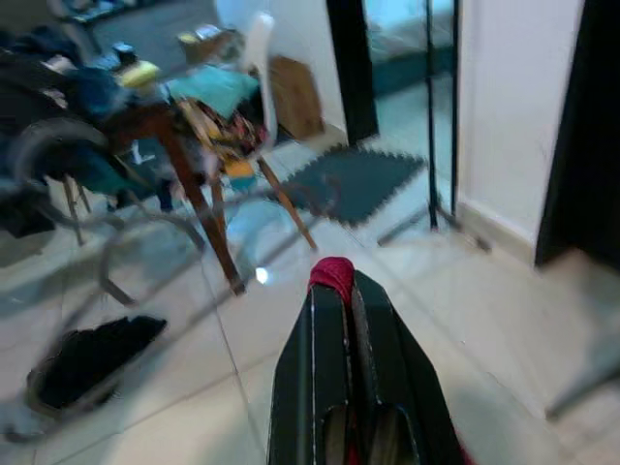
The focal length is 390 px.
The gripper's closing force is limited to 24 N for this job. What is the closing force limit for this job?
24 N
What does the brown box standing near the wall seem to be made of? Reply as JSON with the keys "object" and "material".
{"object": "brown box", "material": "cardboard"}
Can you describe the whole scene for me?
The view looks over a dark gripper into a room with a pale, glossy tiled floor. On the left, furniture with wooden legs is piled with cloths and other items, and a black item lies on the floor. A dark mat and a thin black stand are near a doorway farther back, and blurry curled metal shapes cross the left foreground.
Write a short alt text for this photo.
A gripper points into a room with a shiny tiled floor, a cluttered table area and a dark mat by a doorway.
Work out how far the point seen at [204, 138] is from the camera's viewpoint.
Approximately 1039 mm.
